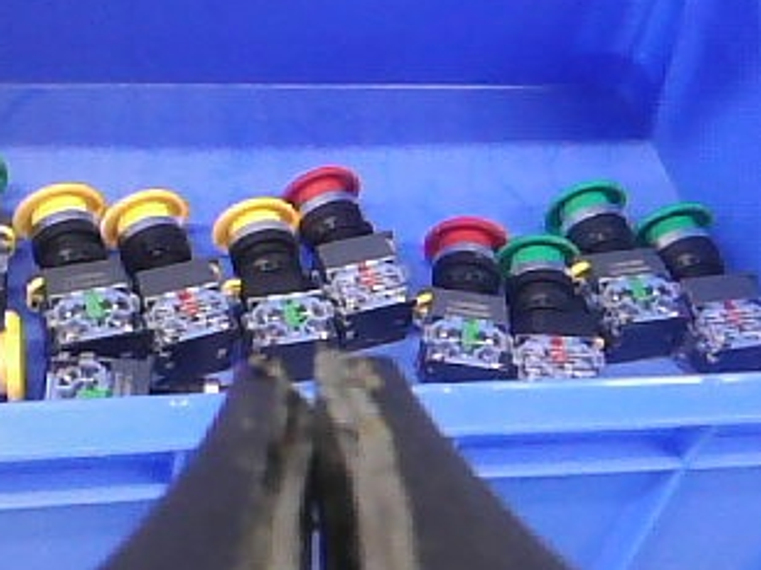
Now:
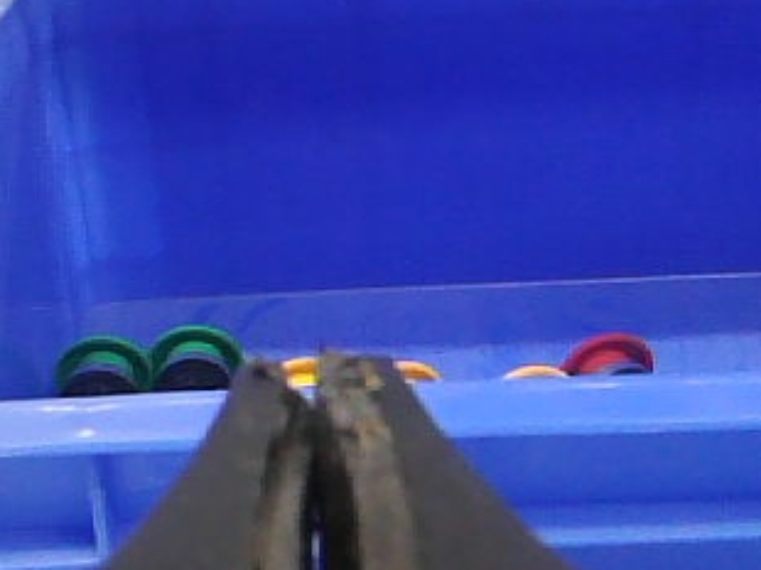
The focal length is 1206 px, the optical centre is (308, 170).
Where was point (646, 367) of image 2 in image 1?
[356, 202]
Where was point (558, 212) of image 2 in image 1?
[299, 30]
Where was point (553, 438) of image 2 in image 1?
hidden
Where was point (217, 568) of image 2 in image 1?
on the gripper
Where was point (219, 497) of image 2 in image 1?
on the gripper
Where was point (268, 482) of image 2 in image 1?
on the gripper
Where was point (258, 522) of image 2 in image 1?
on the gripper
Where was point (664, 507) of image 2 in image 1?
hidden
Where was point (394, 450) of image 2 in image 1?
on the gripper
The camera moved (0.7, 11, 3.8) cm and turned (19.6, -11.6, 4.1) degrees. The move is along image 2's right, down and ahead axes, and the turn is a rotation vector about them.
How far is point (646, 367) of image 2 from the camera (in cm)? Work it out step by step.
In image 1: (356, 202)
Lens distortion: small
With the camera's turn undone = (356, 202) rotated by (-19.6, 11.6, -4.1) degrees = (639, 631)
Parallax in y = 631 - 367 = 264 px
Pixels from centre = 631 - 170 = 461 px
Depth = (focal length * move down - pixels from centre * move ahead) / parallax = (1206 * 11 - 461 * 3.8) / 264 = (13266 - 1751.8) / 264 = 11514.2 / 264 = 43.6 cm
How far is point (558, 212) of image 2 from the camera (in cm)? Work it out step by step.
In image 1: (299, 30)
Lens distortion: small
With the camera's turn undone = (299, 30) rotated by (-19.6, 11.6, -4.1) degrees = (556, 442)
Parallax in y = 442 - 212 = 230 px
Pixels from centre = 442 - 170 = 272 px
Depth = (focal length * move down - pixels from centre * move ahead) / parallax = (1206 * 11 - 272 * 3.8) / 230 = (13266 - 1033.6) / 230 = 12232.4 / 230 = 53.2 cm
